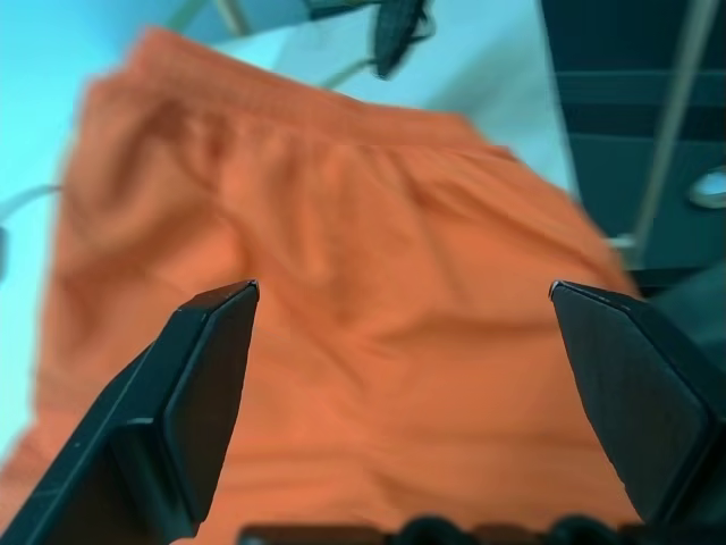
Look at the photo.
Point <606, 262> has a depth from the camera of 29 centimeters.
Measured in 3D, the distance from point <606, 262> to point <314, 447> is 22 centimeters.
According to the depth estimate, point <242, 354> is 9 centimeters from the camera.
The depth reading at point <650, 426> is 7 centimeters.
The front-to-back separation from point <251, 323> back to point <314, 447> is 17 centimeters.
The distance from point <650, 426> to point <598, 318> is 2 centimeters.
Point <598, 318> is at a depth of 9 centimeters.
